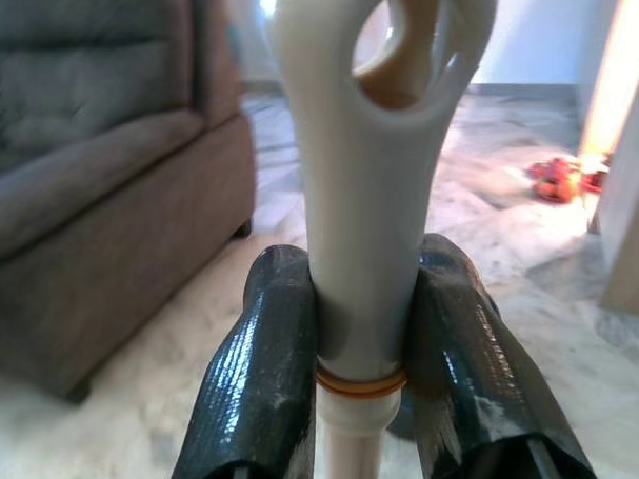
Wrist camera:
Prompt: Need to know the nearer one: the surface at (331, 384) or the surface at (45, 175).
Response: It looks like the surface at (331, 384) is nearer.

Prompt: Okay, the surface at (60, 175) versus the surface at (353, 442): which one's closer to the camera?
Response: The surface at (353, 442) is in front.

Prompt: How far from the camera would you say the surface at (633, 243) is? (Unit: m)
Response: Estimated at 0.994 m.

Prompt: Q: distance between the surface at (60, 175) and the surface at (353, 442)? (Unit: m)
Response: Roughly 0.968 m in a straight line.

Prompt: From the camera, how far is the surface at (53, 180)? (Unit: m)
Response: Roughly 0.879 m from the viewpoint.

